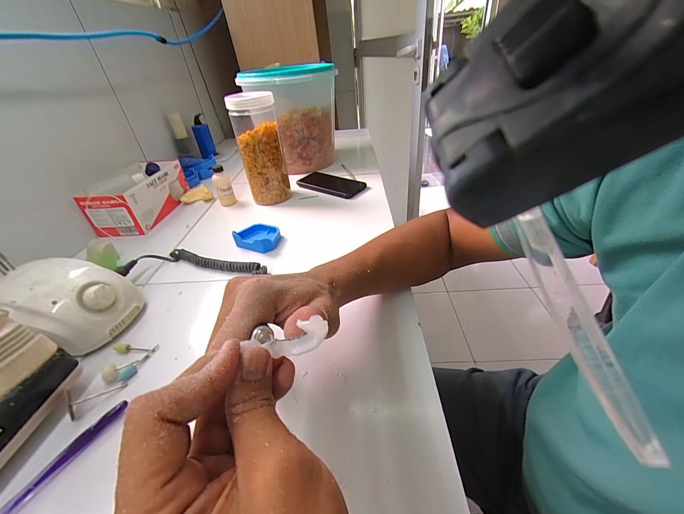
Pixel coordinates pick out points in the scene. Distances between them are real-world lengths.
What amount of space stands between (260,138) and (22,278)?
399 mm

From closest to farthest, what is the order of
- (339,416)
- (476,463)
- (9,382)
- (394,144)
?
(9,382)
(339,416)
(476,463)
(394,144)

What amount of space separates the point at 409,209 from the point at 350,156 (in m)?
0.981

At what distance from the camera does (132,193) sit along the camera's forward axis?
1.803ft

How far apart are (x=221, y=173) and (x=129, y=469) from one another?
602mm

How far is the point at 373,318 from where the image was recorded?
36.0 centimetres

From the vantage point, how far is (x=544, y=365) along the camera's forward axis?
1120mm

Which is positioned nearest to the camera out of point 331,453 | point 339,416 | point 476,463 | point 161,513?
point 161,513

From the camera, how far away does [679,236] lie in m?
0.192

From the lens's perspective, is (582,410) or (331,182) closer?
(582,410)

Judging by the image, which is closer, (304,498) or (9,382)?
(304,498)

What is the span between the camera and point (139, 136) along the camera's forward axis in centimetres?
73.2

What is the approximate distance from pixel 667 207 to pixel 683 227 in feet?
0.058

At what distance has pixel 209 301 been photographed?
0.399m

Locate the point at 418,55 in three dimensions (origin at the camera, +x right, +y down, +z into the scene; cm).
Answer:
(31.6, -83.1, 119.4)

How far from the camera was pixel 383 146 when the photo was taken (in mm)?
1548

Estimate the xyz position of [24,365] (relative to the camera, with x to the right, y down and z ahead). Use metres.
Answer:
(-0.209, 0.071, 0.190)

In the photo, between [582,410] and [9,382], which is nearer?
[9,382]

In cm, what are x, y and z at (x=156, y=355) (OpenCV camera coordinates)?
(-21.8, 11.5, 33.9)

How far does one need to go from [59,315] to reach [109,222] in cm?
30.5

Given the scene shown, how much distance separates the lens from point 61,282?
34.0cm

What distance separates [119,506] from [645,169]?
14.11 inches

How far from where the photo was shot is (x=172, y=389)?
12.7 centimetres
